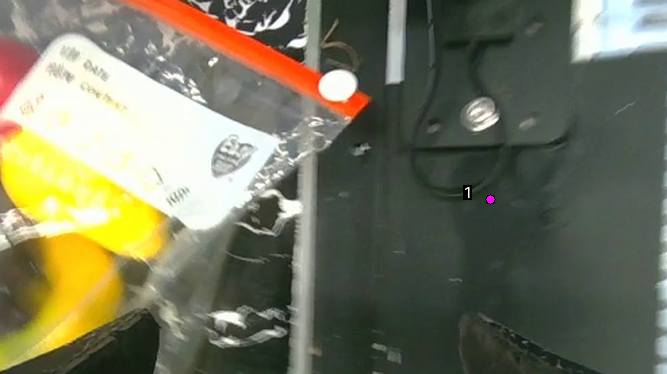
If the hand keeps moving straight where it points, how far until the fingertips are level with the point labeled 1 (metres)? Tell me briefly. 0.085 meters forward.
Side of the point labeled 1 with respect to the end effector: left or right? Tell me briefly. Going by the photo, right.
